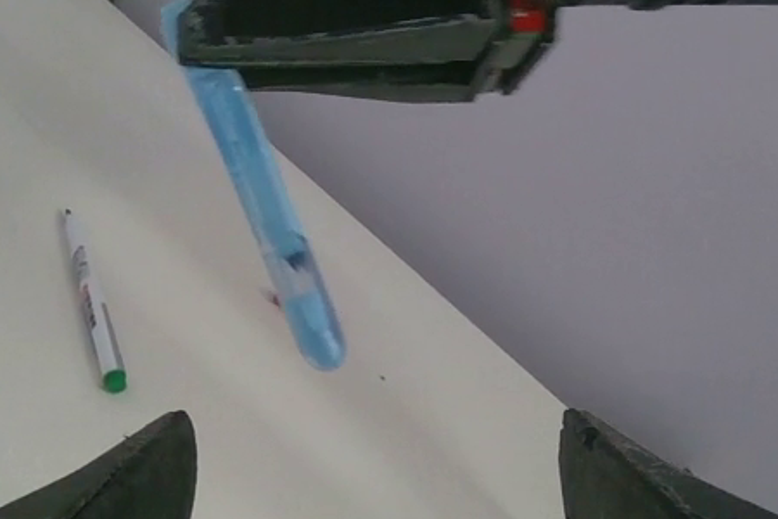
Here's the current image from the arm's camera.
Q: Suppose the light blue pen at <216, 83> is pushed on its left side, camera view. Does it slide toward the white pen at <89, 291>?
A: No
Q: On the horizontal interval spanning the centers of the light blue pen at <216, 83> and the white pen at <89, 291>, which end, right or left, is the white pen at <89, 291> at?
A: Left
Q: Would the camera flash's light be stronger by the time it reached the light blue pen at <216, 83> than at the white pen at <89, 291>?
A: Yes
